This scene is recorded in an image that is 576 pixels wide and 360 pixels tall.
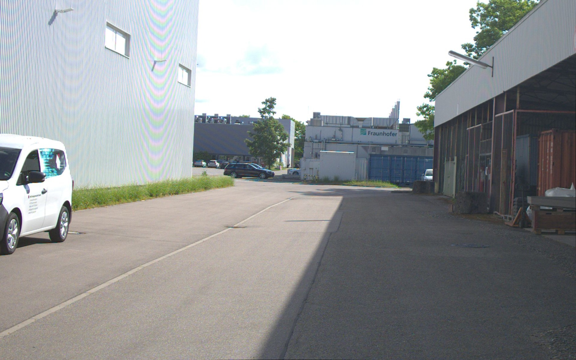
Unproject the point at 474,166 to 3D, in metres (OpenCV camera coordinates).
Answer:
(8.33, -0.42, 45.51)

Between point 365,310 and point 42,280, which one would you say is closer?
point 365,310

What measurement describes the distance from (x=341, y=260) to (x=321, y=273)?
1862mm

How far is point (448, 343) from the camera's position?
902 centimetres

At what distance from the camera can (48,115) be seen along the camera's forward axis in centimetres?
3185

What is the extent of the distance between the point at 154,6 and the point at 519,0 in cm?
2877

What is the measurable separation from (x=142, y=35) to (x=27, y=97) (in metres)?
14.8

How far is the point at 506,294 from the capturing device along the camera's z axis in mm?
12453

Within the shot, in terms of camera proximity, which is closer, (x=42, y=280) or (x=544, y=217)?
(x=42, y=280)

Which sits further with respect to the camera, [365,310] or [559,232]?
[559,232]

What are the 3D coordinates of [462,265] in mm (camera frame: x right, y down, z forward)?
(2745, 1381, 15984)

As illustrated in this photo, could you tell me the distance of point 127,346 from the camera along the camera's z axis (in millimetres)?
8685

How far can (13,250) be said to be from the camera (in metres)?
15.2

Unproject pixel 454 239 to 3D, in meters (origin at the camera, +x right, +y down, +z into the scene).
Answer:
(3.55, 1.32, 21.64)

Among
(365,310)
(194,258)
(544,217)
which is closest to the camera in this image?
(365,310)

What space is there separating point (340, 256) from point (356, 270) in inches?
80.7

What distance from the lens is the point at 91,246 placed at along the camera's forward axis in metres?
17.6

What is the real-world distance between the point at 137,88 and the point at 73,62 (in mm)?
9643

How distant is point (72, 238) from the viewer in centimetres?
1813

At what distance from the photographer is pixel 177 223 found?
993 inches

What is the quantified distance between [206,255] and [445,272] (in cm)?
436

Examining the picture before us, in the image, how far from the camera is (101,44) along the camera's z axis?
37.8 meters

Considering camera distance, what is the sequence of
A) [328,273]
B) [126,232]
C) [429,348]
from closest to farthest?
[429,348] → [328,273] → [126,232]
